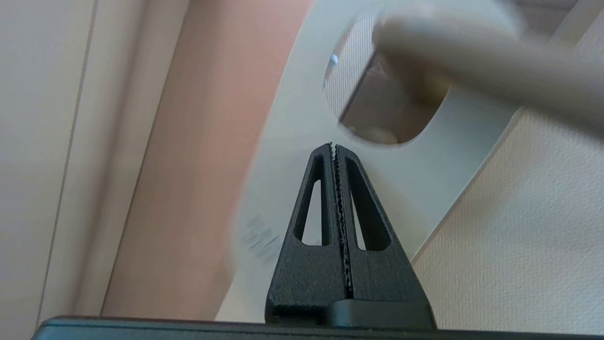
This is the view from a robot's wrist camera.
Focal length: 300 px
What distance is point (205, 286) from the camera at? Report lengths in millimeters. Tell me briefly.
Point (205, 286) has a depth from the camera of 378 mm.
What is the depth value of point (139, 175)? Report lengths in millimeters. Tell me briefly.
Point (139, 175) is at a depth of 551 mm.
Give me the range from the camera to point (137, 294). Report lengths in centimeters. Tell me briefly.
The z-distance from the camera to point (137, 294) is 53.6 cm.
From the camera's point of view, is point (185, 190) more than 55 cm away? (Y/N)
N
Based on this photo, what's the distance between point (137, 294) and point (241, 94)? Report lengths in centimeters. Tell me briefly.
The Euclidean distance from point (137, 294) to point (241, 94) measures 43.1 cm.
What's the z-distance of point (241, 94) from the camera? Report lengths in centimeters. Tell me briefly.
From where the picture was taken, point (241, 94) is about 33.4 cm away.
